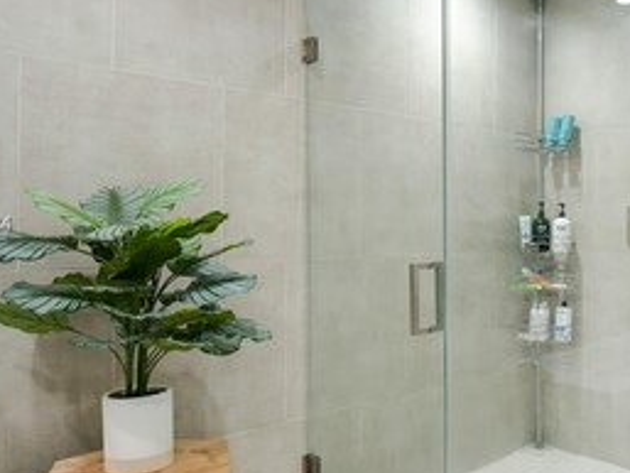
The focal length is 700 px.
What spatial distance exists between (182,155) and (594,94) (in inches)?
52.9

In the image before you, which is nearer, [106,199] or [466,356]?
[106,199]

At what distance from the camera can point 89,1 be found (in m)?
2.28

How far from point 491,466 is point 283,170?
130 centimetres

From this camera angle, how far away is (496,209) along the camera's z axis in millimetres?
2333

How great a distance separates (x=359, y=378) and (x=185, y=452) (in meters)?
0.72

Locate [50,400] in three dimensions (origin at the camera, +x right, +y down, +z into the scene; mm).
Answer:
(-708, 462, 2228)

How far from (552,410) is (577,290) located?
46cm

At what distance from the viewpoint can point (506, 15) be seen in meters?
2.24

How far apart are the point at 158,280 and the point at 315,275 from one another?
0.75m

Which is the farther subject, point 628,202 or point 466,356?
point 466,356

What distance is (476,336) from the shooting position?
2.36 m

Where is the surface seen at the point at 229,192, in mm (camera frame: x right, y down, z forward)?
(-262, -153, 2534)

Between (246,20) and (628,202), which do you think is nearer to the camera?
(628,202)

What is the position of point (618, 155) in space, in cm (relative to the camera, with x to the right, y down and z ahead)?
(92, -25, 198)

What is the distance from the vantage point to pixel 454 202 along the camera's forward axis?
7.67 ft

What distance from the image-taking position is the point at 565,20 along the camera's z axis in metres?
2.15

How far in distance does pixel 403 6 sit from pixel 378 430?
155 centimetres

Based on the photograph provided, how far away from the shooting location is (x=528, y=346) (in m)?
2.36

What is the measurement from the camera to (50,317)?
192cm

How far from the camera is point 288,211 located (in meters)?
2.67
